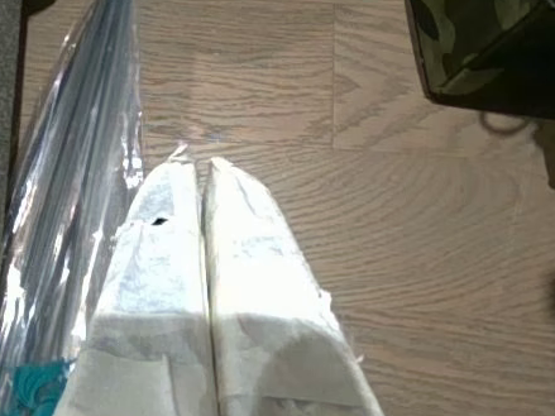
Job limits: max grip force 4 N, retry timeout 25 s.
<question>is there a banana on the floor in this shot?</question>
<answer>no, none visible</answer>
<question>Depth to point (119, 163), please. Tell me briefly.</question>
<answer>About 66 cm.</answer>
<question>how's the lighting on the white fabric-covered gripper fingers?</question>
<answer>bright, blown out near the tips</answer>
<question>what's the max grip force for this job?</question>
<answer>4 N</answer>
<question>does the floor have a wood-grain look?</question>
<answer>yes, it does</answer>
